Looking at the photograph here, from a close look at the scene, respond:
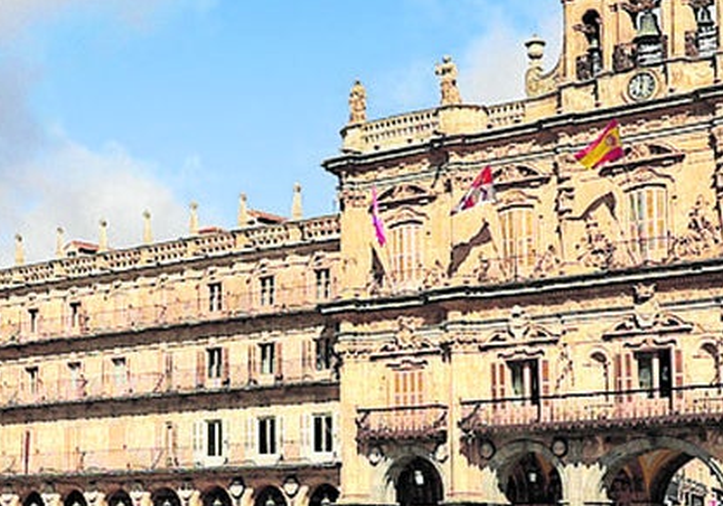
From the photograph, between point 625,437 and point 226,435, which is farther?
point 226,435

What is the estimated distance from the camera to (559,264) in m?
45.1

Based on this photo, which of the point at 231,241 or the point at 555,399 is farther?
the point at 231,241

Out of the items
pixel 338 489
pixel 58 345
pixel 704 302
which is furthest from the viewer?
pixel 58 345

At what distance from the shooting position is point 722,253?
4181 centimetres

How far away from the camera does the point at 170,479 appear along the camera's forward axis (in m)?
59.3

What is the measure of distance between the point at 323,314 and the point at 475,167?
31.0 ft

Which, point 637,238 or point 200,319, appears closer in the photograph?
point 637,238

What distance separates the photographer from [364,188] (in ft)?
164

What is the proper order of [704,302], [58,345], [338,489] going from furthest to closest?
[58,345] → [338,489] → [704,302]

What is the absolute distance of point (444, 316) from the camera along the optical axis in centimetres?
4708

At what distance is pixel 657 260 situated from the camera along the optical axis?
42959mm

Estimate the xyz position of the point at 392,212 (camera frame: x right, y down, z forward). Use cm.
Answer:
(103, -133, 4911)

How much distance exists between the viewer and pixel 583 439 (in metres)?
43.6

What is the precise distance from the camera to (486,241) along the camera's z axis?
46812 mm

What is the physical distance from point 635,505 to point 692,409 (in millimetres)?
7021

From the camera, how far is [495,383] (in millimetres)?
45904

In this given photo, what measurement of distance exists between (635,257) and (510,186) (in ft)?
16.6

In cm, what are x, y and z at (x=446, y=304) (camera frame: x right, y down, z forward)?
(267, 161, 4691)

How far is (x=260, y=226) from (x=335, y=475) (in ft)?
36.0

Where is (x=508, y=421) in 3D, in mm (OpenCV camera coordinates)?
(4438, 5092, 44731)

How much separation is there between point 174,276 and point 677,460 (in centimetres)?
2391

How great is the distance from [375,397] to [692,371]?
1125 cm
